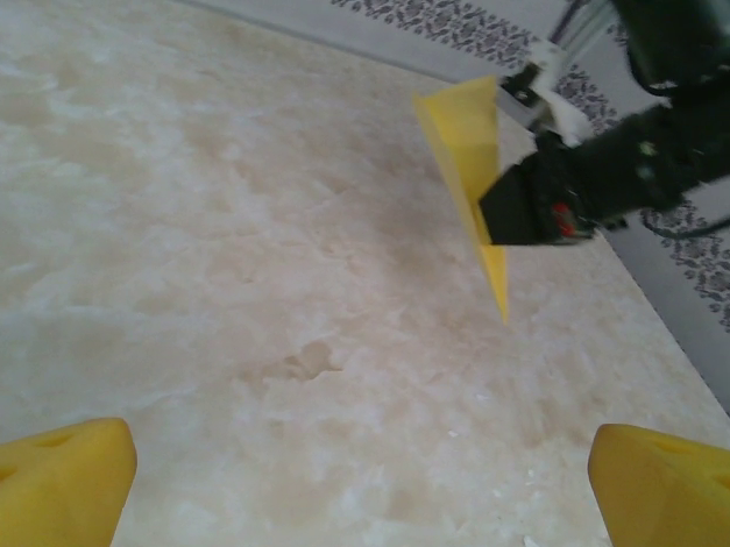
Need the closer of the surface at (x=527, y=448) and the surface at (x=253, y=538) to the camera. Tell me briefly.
The surface at (x=253, y=538) sits closer.

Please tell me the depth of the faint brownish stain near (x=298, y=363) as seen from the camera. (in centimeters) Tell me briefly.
It's 32.7 cm away.

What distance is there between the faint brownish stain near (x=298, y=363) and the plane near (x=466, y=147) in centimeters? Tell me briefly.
That's roughly 20.6 cm.

